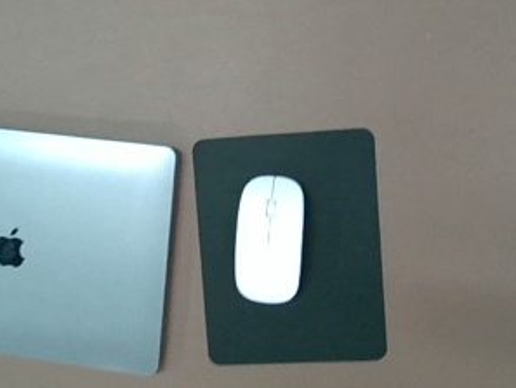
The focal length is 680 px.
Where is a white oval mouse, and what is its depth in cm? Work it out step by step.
Pixel: (268, 240)
Endpoints: (265, 303), (272, 177)
Span in the image = sqrt((272 - 265)^2 + (303 - 177)^2) = 126 px
Actual span ≈ 11.3 cm
Depth = focal length * actual span / span in the image = 680 * 11.3 / 126 = 61.0 cm
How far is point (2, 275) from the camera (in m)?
0.629
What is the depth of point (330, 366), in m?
0.613
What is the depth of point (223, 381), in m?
0.623
